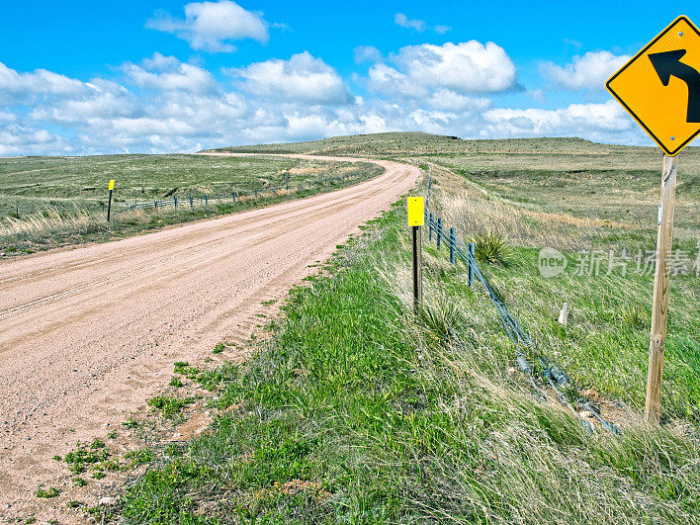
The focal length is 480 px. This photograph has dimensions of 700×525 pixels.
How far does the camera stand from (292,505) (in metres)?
3.13

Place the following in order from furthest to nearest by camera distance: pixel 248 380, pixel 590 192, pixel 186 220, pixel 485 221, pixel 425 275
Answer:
pixel 590 192, pixel 186 220, pixel 485 221, pixel 425 275, pixel 248 380

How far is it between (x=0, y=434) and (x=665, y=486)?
5.03m

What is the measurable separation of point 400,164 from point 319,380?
6477 centimetres

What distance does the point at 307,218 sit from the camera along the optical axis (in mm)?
19830

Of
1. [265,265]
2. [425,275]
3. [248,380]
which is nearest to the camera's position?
[248,380]

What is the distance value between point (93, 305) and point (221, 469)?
5.42 meters

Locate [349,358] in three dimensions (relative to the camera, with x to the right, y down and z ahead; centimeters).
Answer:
(0, 103, 522)

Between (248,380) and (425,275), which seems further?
(425,275)

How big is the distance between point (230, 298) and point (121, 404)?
147 inches

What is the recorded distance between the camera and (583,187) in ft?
152

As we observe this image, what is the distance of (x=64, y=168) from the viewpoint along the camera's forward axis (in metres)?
78.4

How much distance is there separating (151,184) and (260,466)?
5192cm

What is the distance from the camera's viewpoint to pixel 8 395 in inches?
190

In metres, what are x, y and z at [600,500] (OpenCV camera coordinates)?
(1.47, 1.39, 2.80)

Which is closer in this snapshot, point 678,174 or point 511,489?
point 511,489

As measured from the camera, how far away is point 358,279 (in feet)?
28.1

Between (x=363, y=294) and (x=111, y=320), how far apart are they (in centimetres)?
371

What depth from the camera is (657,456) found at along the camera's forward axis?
10.3 ft

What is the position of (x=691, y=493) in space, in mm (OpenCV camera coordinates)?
(1993, 1350, 2780)

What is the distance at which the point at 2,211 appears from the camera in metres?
32.2

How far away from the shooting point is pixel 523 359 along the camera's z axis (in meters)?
4.97

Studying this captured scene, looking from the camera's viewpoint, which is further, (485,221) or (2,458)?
(485,221)
